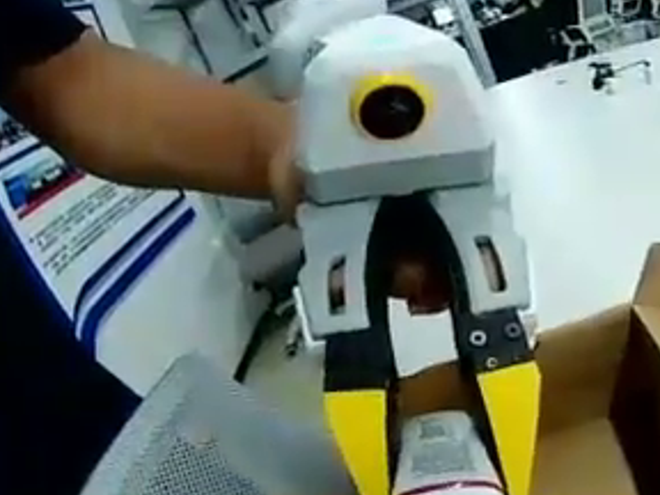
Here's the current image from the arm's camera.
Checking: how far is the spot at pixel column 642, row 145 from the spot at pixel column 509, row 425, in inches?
Roughly 26.9 in in a straight line.

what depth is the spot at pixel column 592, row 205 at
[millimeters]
Approximately 538 mm.

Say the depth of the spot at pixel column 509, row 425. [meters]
Maybe 0.130 m.

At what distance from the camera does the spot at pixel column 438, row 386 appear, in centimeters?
The camera is 27.9 cm from the spot at pixel column 438, row 386.

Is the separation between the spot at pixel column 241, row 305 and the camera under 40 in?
No

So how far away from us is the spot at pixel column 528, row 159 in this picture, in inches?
30.5 in, roughly.

